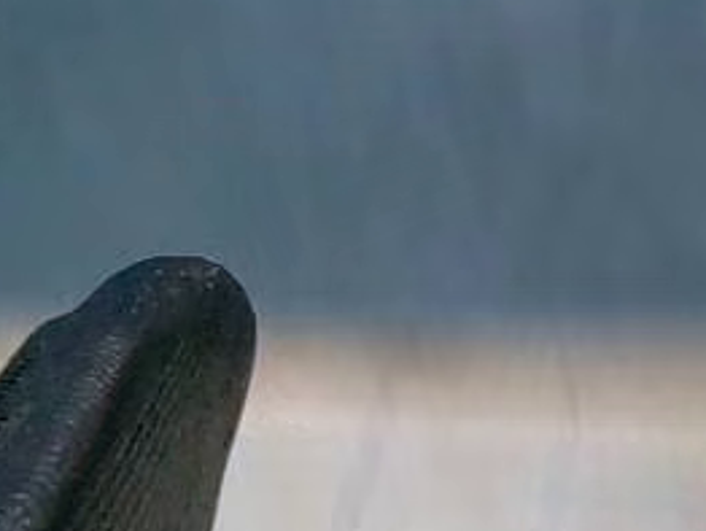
Range to the spot at (688, 462)?
A. 88 centimeters
B. 187 centimeters
Answer:
A. 88 centimeters
Between the spot at (626, 200) and the spot at (122, 351), what's the distance?
A. 51 centimeters
B. 73 centimeters
Answer:
B. 73 centimeters
If I'm looking through this camera, how far away is the spot at (122, 351)?
A. 17 centimeters
B. 8 centimeters
Answer:
B. 8 centimeters
What's the camera depth reading for the spot at (470, 184)?
A. 264 centimeters
B. 81 centimeters
C. 146 centimeters
Answer:
B. 81 centimeters
What distance separates the spot at (454, 246) from the spot at (688, 462)?
A. 153 centimeters
B. 47 centimeters
C. 26 centimeters
D. 85 centimeters
Answer:
C. 26 centimeters
